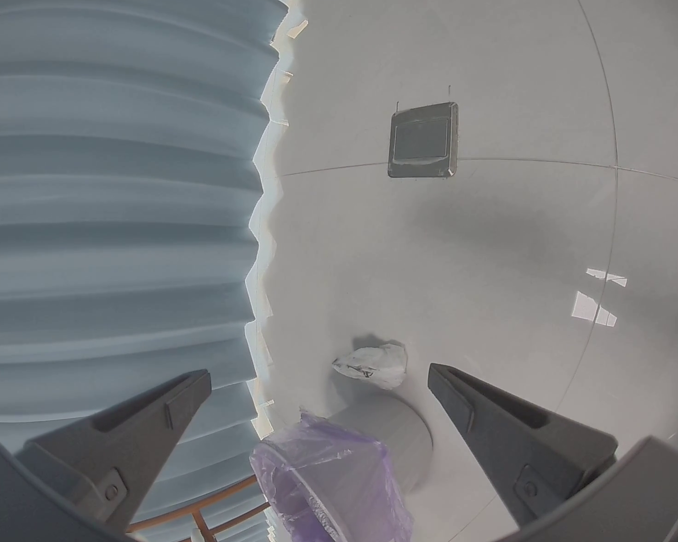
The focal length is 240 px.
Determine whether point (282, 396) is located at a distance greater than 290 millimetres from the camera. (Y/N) Y
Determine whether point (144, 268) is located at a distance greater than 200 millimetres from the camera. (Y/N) Y
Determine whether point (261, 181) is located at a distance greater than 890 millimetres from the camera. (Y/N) N
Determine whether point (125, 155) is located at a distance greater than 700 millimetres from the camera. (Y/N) N
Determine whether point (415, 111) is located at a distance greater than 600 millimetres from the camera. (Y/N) N
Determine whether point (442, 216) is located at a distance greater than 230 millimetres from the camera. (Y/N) Y
